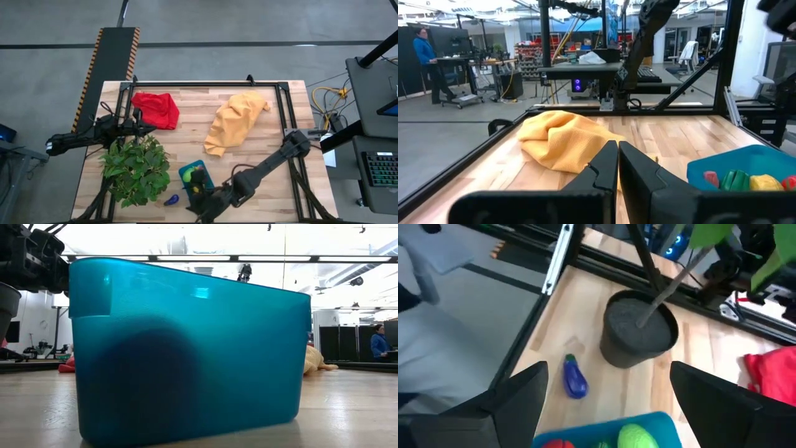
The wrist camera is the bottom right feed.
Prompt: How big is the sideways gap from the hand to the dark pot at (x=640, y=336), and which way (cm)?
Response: 5.7cm right

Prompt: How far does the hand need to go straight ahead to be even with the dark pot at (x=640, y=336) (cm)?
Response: 19.0cm

